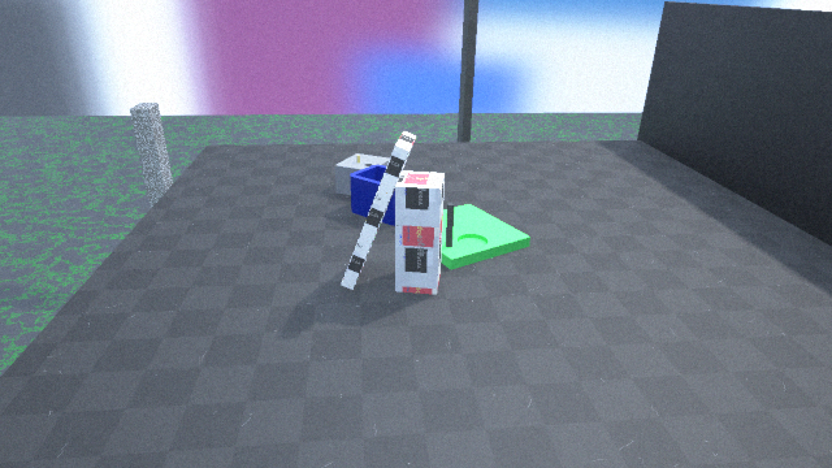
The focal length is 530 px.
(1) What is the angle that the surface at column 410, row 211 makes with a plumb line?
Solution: 0 degrees
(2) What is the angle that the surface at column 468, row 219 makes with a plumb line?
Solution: 90 degrees
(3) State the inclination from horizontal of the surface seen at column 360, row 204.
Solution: 90 degrees
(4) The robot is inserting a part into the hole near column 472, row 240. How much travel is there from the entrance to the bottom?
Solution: 0.6 cm
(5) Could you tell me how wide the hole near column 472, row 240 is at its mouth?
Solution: 4.0 cm
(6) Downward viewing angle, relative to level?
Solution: 25 degrees
